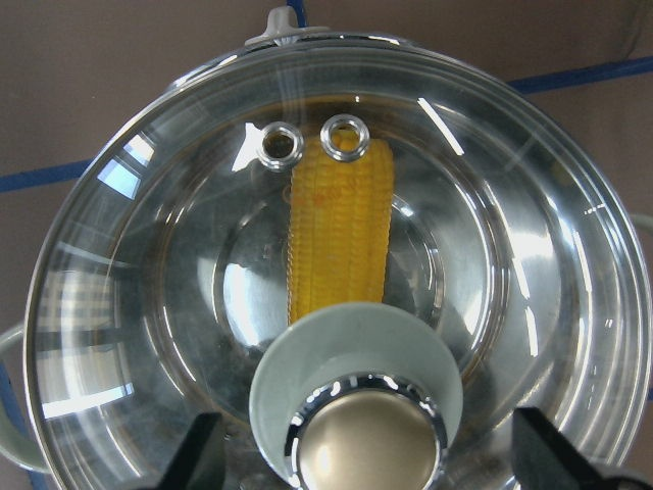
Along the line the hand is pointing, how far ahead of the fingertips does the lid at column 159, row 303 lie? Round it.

approx. 8cm

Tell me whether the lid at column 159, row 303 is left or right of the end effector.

left

